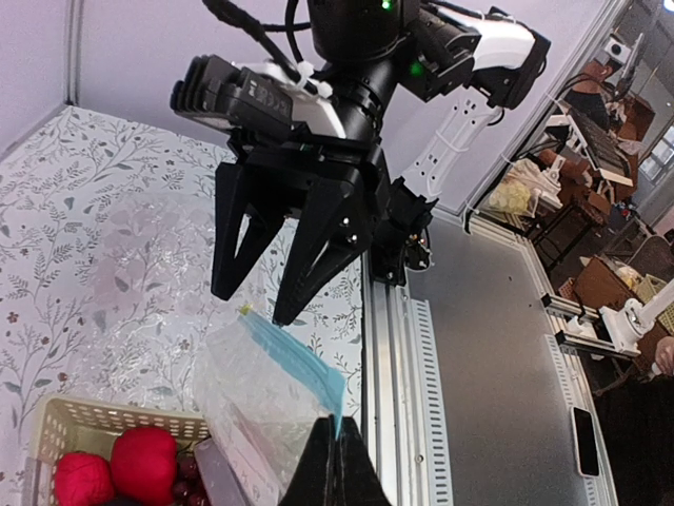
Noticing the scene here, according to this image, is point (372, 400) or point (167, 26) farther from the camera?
point (167, 26)

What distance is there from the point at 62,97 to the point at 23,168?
0.903 feet

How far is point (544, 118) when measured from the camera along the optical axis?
0.668m

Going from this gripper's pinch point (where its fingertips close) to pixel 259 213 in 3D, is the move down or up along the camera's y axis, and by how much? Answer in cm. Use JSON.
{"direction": "up", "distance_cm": 7.4}

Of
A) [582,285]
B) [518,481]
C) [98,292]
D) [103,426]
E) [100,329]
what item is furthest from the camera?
[582,285]

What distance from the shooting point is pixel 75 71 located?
613 millimetres

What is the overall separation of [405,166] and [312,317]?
1.539 feet

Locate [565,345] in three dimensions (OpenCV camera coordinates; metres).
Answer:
(0.541, 0.226, 0.701)

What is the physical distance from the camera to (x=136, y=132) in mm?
640

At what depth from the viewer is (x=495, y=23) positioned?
31.5cm

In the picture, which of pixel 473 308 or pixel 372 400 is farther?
pixel 473 308

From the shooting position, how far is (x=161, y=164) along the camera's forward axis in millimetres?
606

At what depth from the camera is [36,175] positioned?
18.42 inches

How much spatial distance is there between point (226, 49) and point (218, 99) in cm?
62.2

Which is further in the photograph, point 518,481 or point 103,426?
point 518,481

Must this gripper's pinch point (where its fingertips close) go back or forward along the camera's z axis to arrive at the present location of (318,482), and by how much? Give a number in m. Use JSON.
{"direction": "back", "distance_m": 0.031}

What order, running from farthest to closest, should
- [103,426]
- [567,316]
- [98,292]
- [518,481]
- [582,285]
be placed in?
[582,285]
[567,316]
[518,481]
[98,292]
[103,426]

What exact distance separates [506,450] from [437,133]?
20.32 inches

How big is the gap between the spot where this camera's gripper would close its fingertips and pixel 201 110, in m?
0.120

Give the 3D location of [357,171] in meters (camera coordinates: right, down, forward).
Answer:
(0.013, -0.040, 0.184)

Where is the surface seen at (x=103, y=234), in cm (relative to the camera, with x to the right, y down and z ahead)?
(-34.2, -2.1, 46.0)

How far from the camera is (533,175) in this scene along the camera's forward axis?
97.2cm

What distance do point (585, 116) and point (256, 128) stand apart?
2.726 feet

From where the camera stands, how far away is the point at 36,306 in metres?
0.346

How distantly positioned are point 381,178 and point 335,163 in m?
0.029

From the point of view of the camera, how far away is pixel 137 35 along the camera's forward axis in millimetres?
582

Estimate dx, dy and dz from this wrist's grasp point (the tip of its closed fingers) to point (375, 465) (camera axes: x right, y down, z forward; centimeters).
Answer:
(5.2, 22.0, 30.0)
